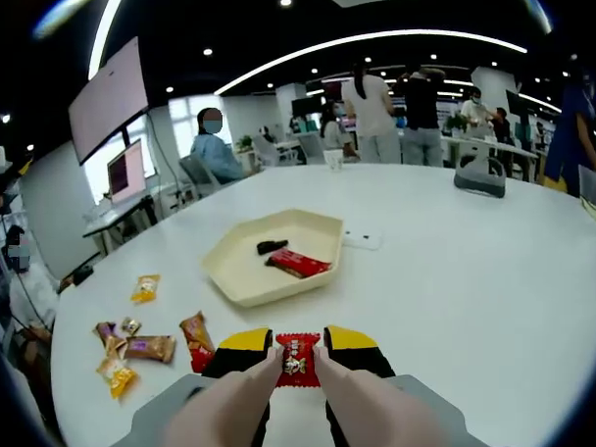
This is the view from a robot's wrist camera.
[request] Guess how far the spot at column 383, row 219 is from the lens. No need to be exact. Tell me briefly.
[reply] The depth is 0.36 m.
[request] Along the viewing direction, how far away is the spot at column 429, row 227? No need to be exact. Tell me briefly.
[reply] About 0.31 m.
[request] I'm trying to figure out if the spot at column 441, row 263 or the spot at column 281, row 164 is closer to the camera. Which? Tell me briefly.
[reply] The nearer one is the spot at column 441, row 263.
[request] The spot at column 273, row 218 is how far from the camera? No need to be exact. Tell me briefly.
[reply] The camera is 0.38 m from the spot at column 273, row 218.
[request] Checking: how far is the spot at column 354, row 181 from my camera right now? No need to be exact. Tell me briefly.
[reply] Approximately 0.61 m.
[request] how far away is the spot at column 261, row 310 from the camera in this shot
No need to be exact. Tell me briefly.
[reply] Around 0.22 m.
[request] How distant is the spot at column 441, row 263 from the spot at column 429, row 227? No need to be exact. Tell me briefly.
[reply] I'd say 0.10 m.
